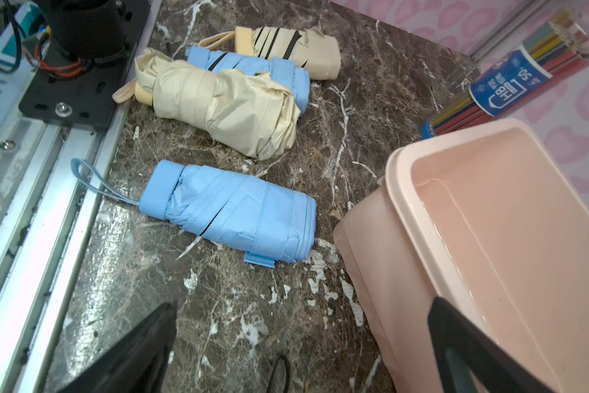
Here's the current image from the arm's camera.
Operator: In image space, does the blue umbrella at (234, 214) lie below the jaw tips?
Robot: No.
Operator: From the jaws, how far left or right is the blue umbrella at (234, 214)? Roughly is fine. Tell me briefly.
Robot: About 0.06 metres left, I think.
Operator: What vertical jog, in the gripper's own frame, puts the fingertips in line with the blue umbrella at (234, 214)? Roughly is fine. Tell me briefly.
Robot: Move 0.04 metres down.
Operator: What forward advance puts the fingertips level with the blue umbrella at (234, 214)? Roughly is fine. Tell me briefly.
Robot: 0.12 metres in the pointing direction.
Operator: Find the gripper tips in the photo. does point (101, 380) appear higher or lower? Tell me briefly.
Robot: Point (101, 380) is lower in the photo.
